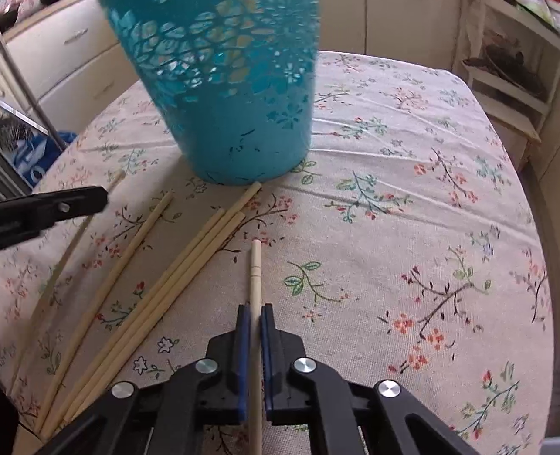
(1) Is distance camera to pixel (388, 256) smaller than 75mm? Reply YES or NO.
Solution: NO.
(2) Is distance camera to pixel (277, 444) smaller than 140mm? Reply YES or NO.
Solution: YES.
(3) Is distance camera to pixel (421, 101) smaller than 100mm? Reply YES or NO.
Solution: NO.
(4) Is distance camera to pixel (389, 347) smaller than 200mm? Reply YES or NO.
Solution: YES.
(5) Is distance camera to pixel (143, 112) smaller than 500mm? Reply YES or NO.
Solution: YES.
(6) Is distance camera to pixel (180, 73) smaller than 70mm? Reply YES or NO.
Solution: NO.
